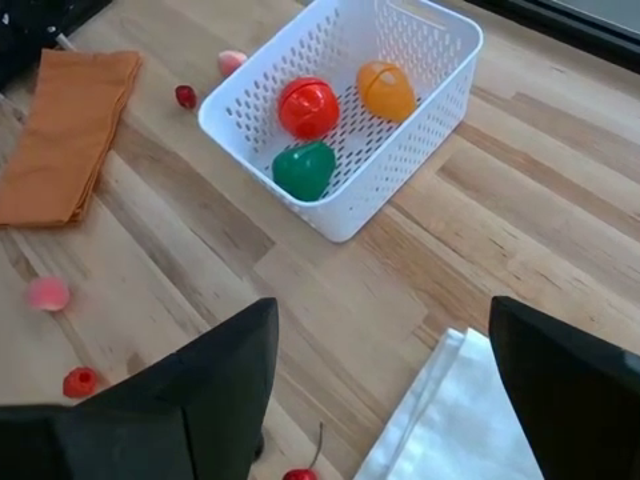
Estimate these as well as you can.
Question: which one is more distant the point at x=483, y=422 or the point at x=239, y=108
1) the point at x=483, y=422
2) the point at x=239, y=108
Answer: 2)

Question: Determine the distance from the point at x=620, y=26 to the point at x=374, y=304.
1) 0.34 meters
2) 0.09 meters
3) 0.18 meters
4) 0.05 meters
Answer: 1)

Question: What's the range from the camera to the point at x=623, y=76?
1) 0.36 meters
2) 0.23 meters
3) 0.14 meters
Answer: 1)

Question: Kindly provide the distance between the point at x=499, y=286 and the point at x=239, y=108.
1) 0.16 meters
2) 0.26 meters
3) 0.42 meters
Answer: 2)

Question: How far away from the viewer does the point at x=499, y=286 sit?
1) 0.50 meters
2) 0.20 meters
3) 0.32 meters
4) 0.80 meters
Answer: 3)

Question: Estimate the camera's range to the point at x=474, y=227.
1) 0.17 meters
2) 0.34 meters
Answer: 2)

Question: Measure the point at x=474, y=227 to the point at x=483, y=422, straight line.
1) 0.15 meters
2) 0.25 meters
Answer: 1)

